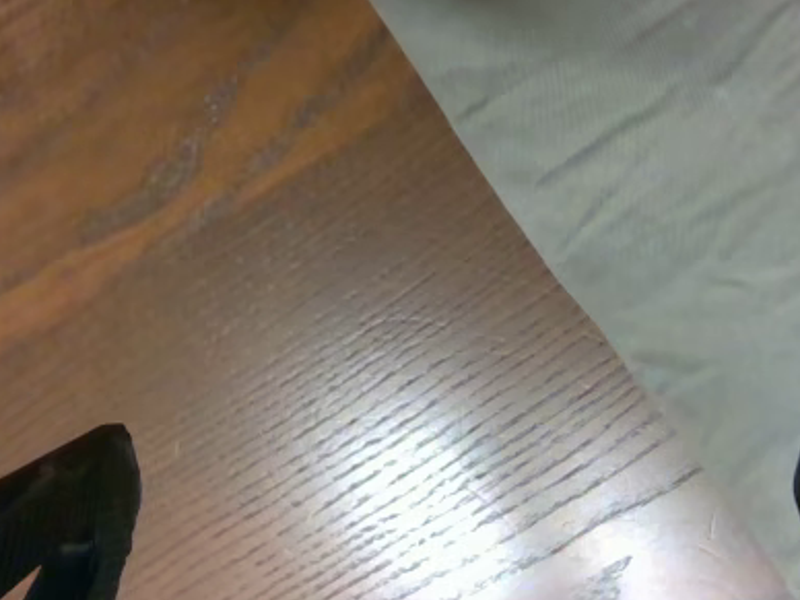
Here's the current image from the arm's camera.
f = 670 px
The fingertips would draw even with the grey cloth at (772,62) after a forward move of 12.3 centimeters.
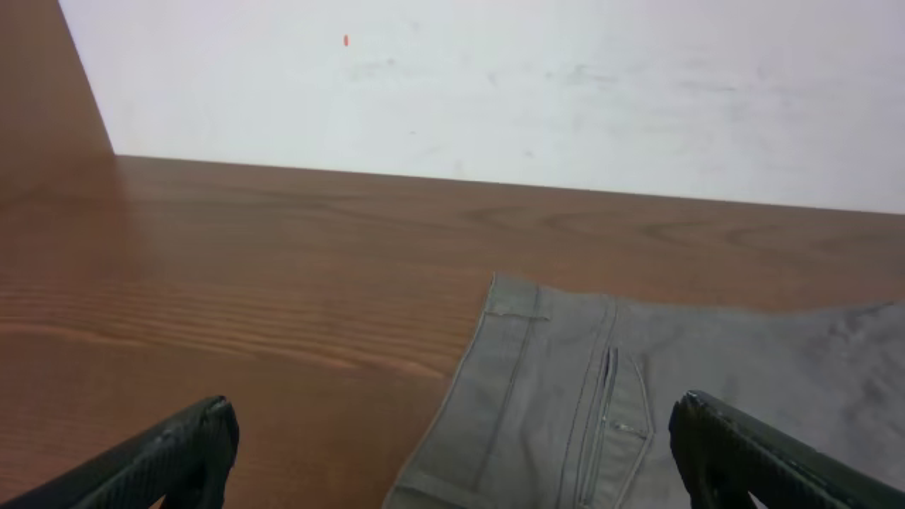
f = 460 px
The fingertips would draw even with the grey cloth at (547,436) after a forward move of 13.8 centimeters.
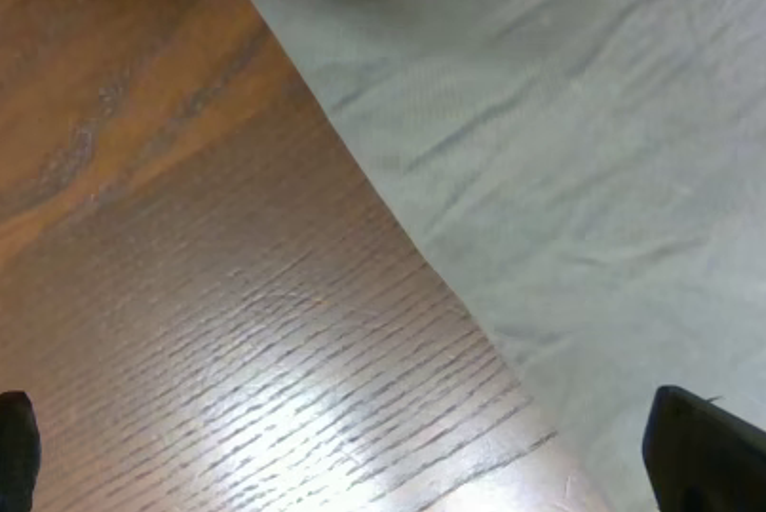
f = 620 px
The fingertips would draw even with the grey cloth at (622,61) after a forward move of 12.3 centimeters.
